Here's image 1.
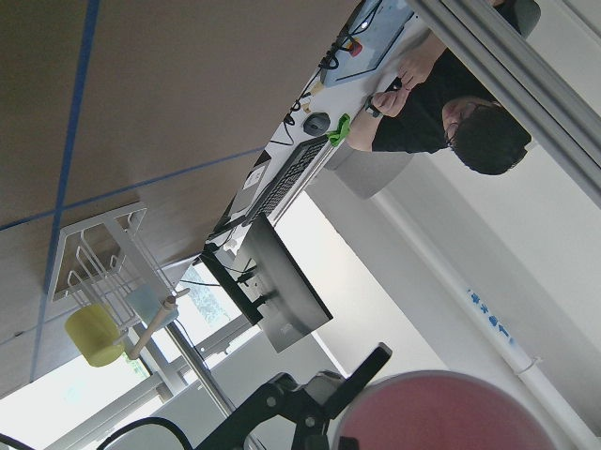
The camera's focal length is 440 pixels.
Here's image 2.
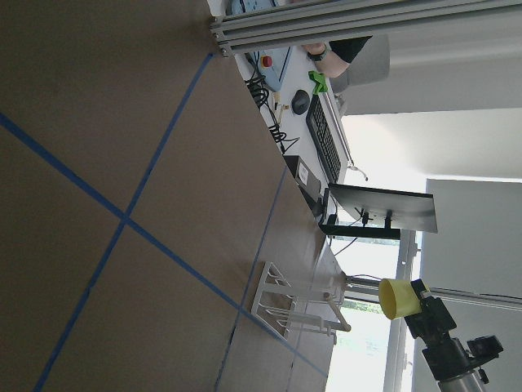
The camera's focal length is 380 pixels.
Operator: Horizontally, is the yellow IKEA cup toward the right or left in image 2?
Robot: right
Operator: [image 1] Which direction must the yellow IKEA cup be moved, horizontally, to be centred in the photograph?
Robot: right
